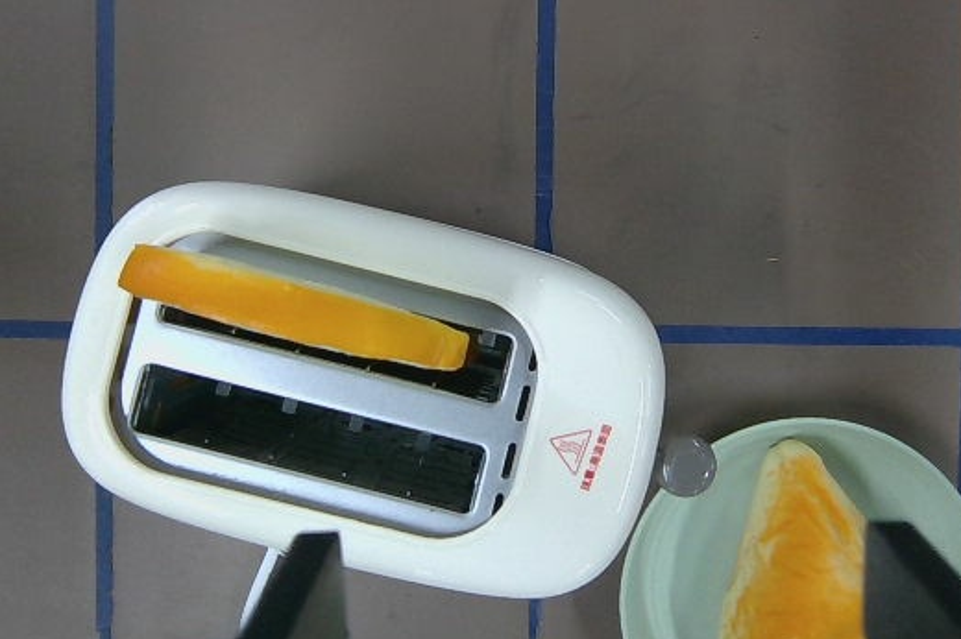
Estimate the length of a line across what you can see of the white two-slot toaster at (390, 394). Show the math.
Real size ≈ 22.0 cm
Edge pixels: (76, 319), (653, 457)
Size in the image = √((653 - 76)² + (457 - 319)²) = 593 px
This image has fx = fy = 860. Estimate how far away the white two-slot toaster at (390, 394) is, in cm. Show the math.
Distance = focal length · real size / size in the image = 860 · 22.0 / 593 = 31.9 cm
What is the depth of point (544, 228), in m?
0.478
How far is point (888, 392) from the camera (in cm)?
48.0
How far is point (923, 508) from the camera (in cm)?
46.8
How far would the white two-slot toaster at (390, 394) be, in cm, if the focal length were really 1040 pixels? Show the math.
Distance = focal length · real size / size in the image = 1040 · 22.0 / 593 = 38.6 cm
